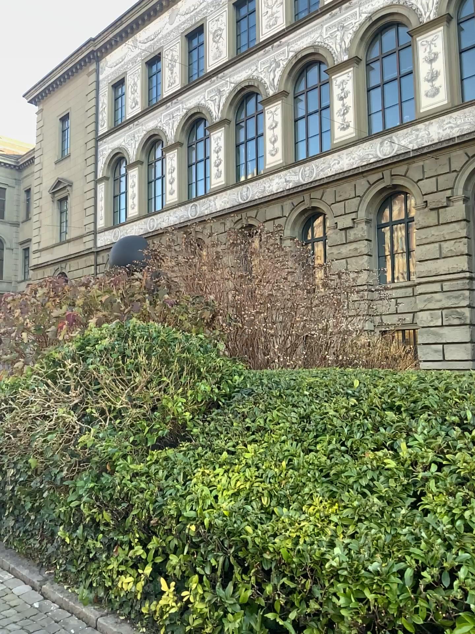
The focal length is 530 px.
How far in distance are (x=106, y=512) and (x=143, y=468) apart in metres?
0.39

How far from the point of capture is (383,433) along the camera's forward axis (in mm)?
3045

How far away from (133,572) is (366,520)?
1619 millimetres

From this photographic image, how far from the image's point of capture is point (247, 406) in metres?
4.00

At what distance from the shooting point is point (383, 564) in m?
2.24

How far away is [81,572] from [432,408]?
2.71 meters

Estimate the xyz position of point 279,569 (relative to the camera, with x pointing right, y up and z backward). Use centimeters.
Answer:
(21, -126, -256)

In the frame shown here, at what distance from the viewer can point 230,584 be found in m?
2.76

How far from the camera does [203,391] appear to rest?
14.0 feet

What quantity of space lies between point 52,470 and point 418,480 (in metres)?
2.88

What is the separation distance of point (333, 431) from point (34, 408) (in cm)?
274

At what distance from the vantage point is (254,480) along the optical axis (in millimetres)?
3076

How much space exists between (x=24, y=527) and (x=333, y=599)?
3.02m

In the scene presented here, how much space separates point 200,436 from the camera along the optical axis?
3799 millimetres

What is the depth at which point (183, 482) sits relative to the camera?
3334mm

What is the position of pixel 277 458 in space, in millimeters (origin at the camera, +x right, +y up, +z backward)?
(247, -899, -3201)

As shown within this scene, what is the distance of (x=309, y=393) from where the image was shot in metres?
3.93

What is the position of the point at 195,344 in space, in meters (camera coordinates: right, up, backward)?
(-0.36, -0.30, -4.65)
